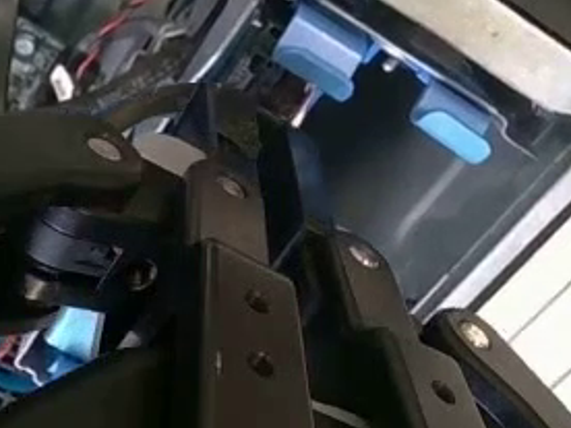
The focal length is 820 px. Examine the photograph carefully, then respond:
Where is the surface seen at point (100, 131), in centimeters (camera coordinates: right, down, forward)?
(-2.6, -1.1, 11.1)

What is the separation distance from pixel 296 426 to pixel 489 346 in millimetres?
49

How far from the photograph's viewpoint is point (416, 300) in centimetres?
19.0

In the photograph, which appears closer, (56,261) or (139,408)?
(139,408)

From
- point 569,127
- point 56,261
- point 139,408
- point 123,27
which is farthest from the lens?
point 123,27

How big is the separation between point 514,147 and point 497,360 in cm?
8.2

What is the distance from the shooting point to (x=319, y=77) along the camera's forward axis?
0.509ft

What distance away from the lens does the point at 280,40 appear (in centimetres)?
15.3

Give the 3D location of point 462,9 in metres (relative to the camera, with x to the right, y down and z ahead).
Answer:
(0.030, -0.035, 0.141)

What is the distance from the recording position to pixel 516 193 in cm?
17.5

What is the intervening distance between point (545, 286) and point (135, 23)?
0.823ft

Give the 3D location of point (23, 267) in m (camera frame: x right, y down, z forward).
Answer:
(-0.033, 0.007, 0.101)

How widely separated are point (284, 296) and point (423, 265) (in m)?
0.107

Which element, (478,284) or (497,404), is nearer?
(497,404)

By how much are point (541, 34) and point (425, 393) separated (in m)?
0.078

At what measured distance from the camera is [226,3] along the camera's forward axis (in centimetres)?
17.9

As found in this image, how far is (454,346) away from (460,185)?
0.302ft

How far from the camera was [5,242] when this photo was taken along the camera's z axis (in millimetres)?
100

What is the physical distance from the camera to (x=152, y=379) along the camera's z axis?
0.084 metres

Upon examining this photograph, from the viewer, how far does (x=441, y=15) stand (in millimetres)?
141

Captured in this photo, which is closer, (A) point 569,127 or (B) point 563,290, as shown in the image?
(A) point 569,127

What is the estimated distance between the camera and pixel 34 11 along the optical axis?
0.287 metres

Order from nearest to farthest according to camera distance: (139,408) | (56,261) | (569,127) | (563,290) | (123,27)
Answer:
(139,408), (56,261), (569,127), (123,27), (563,290)
